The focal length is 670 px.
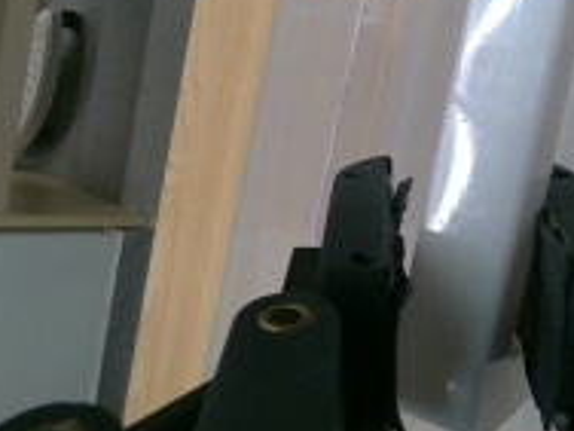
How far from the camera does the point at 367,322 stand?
79 mm

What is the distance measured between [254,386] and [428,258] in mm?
34

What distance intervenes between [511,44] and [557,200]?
0.022 metres

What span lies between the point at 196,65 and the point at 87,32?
111.0cm

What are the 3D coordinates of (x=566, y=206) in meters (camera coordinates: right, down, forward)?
(0.037, -0.001, 0.084)

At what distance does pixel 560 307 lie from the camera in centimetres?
7.5

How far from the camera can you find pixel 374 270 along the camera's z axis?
0.079 metres

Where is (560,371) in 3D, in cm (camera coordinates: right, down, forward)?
(3.2, 1.9, 7.6)

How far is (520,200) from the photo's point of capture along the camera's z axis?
8.1 centimetres

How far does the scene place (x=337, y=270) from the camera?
0.262 feet

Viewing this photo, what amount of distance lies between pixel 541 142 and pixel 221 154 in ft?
1.212

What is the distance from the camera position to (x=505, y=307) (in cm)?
8.4

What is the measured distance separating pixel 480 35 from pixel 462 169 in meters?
0.018

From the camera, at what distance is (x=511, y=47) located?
0.082m

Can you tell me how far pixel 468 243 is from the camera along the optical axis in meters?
0.085

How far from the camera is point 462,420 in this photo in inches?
3.44

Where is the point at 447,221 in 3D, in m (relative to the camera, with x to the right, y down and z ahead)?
(0.022, 0.001, 0.087)
